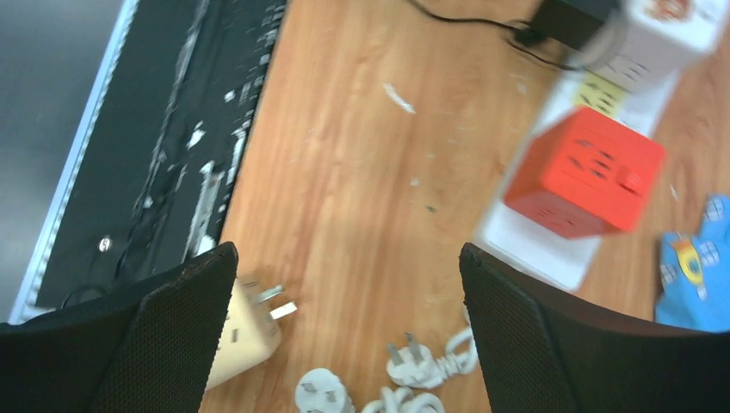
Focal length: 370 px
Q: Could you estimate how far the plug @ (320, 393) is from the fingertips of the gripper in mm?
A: 146 millimetres
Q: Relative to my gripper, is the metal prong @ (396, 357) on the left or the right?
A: Right
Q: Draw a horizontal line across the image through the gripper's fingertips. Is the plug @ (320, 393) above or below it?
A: Below
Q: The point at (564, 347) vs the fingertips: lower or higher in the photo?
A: Lower
